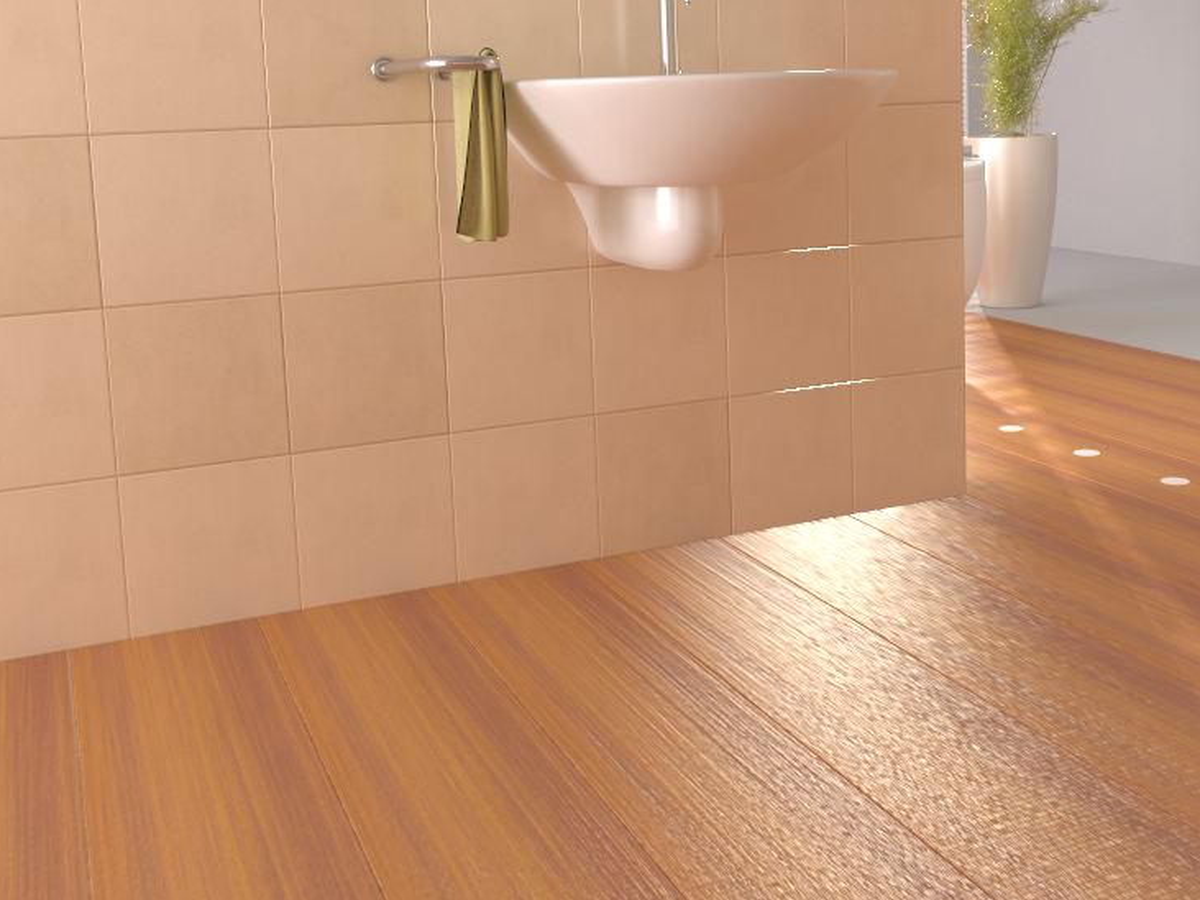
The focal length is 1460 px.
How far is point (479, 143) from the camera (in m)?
2.27
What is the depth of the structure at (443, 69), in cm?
227.2
